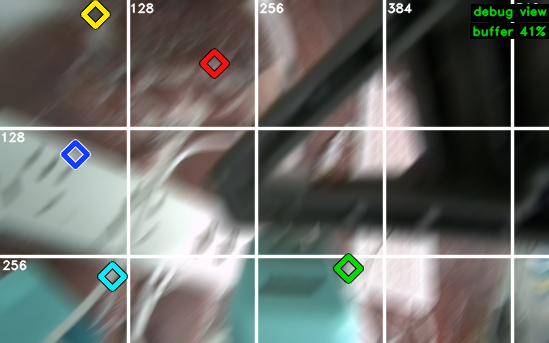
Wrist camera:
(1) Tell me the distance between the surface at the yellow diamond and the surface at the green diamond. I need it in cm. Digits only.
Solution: 26.0
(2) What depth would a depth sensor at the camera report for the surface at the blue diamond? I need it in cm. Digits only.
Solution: 13.7
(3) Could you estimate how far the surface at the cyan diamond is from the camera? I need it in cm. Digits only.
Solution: 13.3
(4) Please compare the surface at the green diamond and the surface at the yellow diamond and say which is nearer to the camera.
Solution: surface at the yellow diamond
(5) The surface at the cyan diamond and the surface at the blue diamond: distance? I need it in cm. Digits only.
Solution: 5.6
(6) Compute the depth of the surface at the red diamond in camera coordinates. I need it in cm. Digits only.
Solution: 22.9
